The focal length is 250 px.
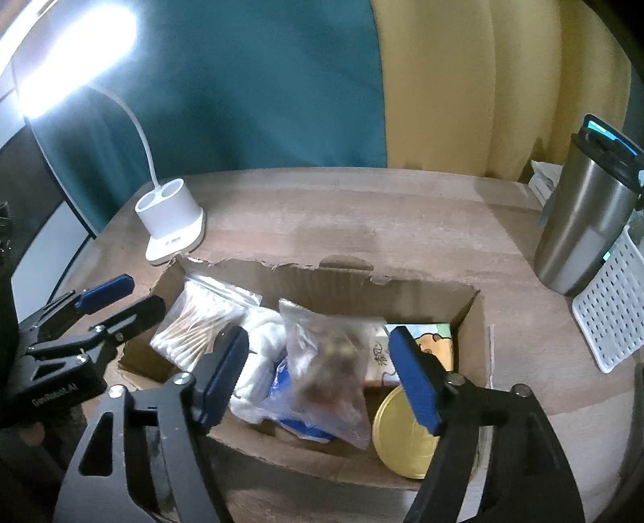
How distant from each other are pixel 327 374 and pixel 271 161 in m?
0.384

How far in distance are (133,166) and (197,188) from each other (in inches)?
10.16

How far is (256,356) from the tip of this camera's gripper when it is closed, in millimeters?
72

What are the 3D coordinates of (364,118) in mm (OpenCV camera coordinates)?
(62, -206, 308)

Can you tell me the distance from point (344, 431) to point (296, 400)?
0.034 metres

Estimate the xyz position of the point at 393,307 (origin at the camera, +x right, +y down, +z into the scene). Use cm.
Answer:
(5.2, 3.2, 16.9)

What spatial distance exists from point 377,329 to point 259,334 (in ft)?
0.292

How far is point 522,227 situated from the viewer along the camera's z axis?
0.242 meters

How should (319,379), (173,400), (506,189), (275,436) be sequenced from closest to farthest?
(173,400)
(319,379)
(275,436)
(506,189)

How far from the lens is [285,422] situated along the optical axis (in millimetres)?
144

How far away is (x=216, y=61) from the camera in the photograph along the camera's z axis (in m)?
0.252

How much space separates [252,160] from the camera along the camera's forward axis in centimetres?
41.5

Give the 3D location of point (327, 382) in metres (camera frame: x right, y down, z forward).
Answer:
(0.003, 0.066, 0.125)

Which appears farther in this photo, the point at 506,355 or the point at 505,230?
the point at 505,230

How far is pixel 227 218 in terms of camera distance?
1.131ft

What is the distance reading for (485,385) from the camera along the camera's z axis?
9.8cm

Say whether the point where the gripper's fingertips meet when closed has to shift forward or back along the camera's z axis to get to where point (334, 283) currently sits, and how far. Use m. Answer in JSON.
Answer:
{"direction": "forward", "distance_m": 0.038}

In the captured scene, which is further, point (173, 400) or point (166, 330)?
point (166, 330)

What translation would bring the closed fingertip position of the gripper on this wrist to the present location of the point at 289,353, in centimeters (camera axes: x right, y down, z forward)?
(-2.2, 2.4, 2.5)

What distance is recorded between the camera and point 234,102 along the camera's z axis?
0.314 metres

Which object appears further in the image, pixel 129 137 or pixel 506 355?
pixel 129 137

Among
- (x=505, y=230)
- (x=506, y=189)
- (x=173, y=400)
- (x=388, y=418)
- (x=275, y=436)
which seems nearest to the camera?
(x=173, y=400)

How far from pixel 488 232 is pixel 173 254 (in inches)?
16.14

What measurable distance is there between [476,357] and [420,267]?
12.9 cm

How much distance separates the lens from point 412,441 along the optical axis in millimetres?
91

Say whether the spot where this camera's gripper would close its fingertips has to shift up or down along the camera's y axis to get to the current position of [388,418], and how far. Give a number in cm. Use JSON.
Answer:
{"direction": "down", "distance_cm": 4.0}

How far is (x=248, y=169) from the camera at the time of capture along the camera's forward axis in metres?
0.436
